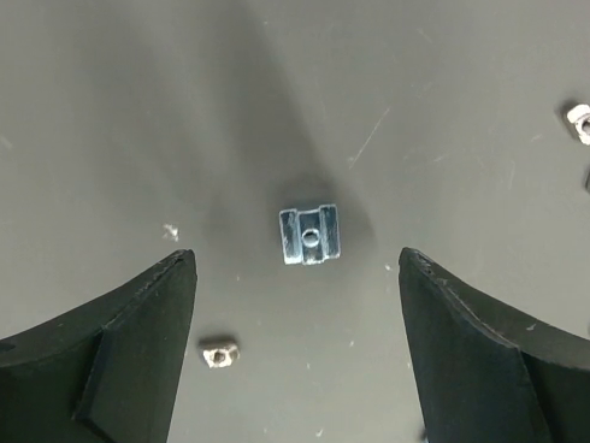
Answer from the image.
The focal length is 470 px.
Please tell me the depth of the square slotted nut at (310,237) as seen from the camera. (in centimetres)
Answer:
16.3
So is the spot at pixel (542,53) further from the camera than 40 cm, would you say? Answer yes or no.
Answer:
no
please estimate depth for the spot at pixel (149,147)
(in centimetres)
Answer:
15.0
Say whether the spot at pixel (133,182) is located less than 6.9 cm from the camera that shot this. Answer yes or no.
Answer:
no
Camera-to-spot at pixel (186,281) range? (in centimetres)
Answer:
13.8
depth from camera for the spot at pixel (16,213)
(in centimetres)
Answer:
15.5
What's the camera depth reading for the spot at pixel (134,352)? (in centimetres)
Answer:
9.7
